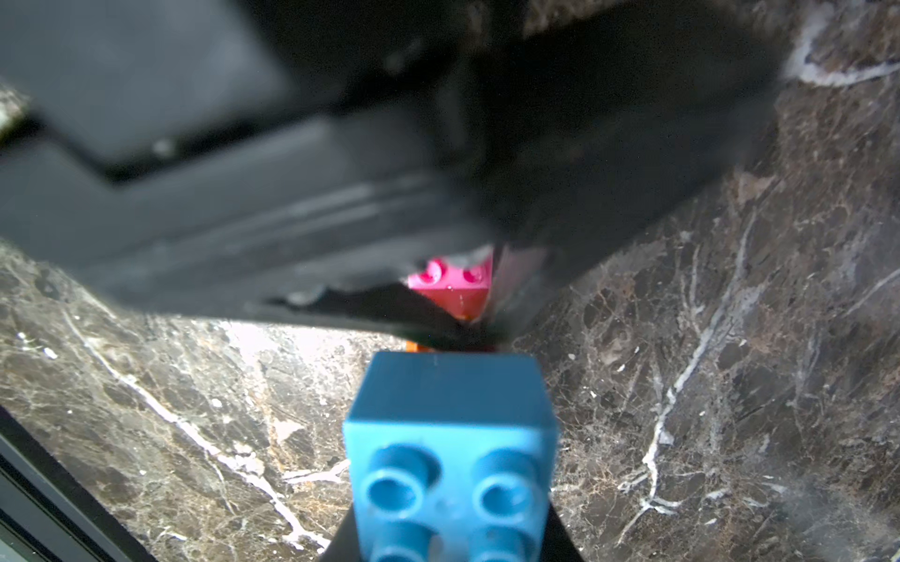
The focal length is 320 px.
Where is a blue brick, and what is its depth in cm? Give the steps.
Position in the image: (451, 432)
Edge pixels: (348, 457), (554, 457)
Span in the image = 554 − 348 = 206 px
Actual span ≈ 3.1 cm
Depth = focal length × actual span / span in the image = 320 × 3.1 / 206 = 4.8 cm
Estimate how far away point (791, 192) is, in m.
0.135
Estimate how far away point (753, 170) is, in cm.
13.1
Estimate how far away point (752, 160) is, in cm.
12.9
